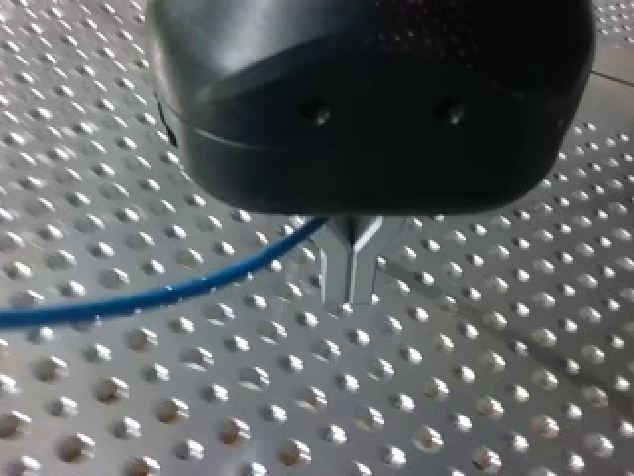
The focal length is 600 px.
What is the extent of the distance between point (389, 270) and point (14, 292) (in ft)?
0.446

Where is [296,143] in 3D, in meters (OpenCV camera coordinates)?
(-0.003, -0.013, 0.081)

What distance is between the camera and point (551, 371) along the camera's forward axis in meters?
0.222

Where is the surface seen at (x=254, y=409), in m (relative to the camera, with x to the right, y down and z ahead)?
(-0.019, 0.054, 0.186)

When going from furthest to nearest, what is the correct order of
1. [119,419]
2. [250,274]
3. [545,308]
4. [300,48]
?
[545,308]
[250,274]
[119,419]
[300,48]

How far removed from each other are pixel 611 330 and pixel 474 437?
87mm

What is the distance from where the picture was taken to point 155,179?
9.78 inches

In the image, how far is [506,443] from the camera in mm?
196

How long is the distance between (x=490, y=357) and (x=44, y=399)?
5.94 inches

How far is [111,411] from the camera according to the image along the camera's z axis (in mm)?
177

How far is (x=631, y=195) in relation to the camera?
31.5cm

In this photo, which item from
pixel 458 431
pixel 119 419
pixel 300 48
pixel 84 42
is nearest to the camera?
pixel 300 48

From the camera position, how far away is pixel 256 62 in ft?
0.241

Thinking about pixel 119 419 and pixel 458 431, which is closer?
pixel 119 419

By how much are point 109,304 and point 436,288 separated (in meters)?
0.123

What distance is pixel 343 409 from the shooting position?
0.192m

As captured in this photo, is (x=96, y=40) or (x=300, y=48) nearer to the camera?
(x=300, y=48)

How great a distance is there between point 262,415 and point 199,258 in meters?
0.068

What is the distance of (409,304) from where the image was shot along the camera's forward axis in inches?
9.05

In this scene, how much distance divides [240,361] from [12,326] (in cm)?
7.3

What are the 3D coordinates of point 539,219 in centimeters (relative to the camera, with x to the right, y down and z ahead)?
(10.4, -0.9, 28.4)

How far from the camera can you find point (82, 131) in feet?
0.862
